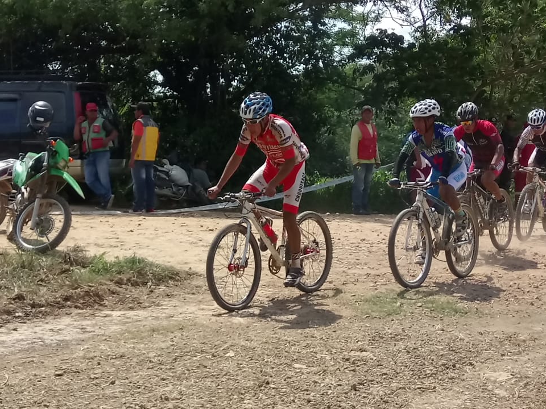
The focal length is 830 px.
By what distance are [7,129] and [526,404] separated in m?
11.0

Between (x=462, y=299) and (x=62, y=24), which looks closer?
(x=462, y=299)

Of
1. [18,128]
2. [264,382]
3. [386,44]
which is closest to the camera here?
[264,382]

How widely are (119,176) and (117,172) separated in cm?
22

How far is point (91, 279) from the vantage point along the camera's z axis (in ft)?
24.3

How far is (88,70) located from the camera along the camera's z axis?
16.5 m

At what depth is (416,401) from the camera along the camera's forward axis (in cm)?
470

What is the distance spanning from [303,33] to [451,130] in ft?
27.9

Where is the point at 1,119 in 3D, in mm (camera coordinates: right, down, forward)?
(-4551, -1426, 13826)

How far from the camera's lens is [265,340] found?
228 inches

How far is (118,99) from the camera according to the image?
16.7m

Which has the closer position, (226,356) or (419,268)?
(226,356)

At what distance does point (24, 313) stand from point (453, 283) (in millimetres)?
4024

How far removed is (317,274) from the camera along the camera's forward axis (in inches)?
302

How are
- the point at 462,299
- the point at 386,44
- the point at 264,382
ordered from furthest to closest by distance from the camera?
the point at 386,44 → the point at 462,299 → the point at 264,382

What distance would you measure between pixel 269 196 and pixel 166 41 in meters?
8.65

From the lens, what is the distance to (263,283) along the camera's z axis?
25.9 feet

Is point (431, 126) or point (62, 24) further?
point (62, 24)

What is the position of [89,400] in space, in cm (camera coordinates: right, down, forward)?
(-99, 106, 448)

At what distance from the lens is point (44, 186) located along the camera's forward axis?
8.69 metres

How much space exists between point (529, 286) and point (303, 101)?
29.8 ft

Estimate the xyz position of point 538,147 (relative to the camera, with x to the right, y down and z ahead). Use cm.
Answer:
(361, -78, 1145)

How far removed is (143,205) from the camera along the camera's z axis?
1333 cm
